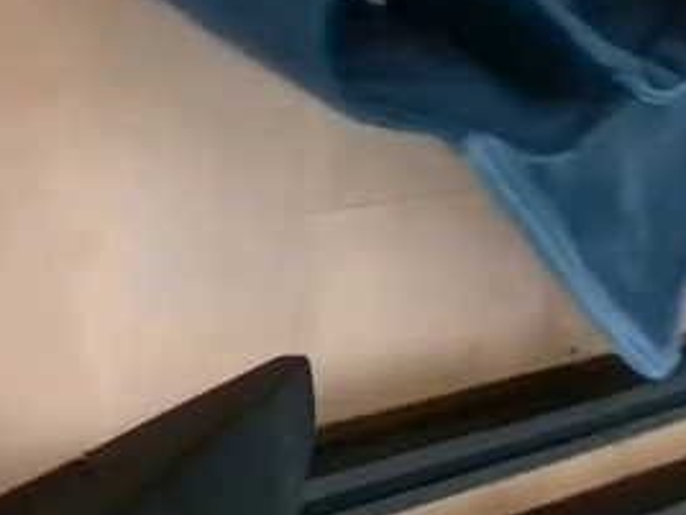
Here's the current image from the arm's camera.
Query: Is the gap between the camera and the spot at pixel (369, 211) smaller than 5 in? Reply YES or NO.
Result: NO
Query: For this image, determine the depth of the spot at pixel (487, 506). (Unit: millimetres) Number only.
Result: 256
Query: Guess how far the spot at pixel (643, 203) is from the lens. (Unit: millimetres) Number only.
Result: 216
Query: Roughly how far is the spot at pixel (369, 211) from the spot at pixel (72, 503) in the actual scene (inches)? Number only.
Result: 5.8
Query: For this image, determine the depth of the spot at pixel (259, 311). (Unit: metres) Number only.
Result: 0.215
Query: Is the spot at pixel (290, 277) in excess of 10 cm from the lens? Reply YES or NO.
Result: YES
